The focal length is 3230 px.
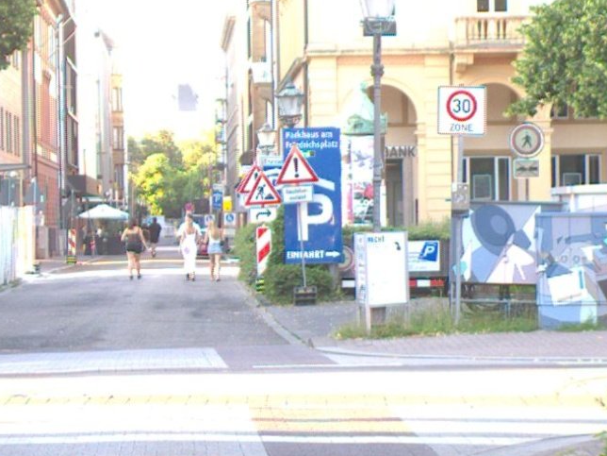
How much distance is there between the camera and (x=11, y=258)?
7333 cm

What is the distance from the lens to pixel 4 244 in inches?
2816

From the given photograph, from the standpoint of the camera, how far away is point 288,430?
23471 mm

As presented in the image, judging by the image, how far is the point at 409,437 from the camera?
907 inches

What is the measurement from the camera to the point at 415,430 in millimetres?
23608
